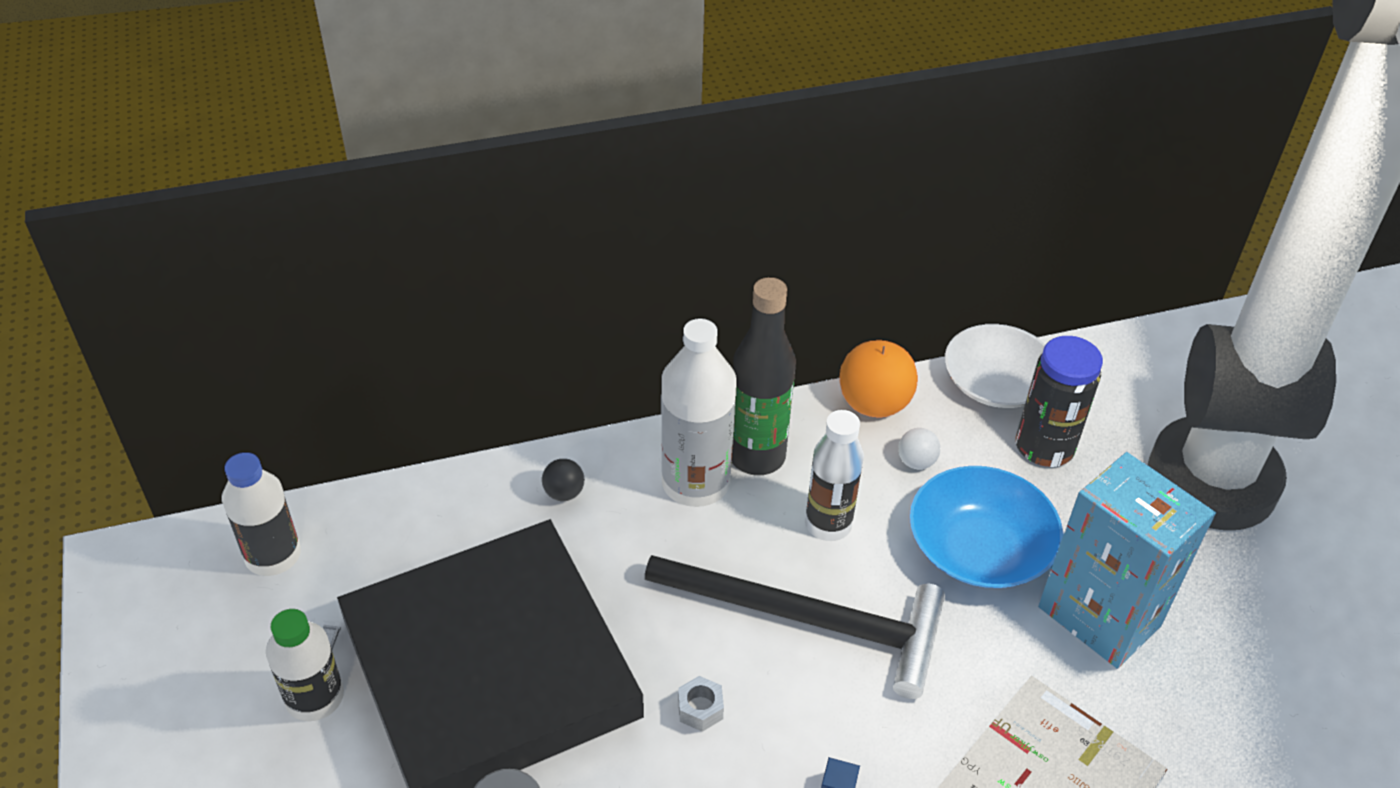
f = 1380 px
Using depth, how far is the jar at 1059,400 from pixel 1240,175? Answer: I get 0.84 m.
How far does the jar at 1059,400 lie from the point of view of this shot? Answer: 1.34 m or so.
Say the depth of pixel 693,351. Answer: Pixel 693,351 sits about 1.25 m away.
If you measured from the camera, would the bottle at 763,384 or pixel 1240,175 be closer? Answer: That would be the bottle at 763,384.
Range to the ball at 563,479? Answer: It's about 1.35 m away.
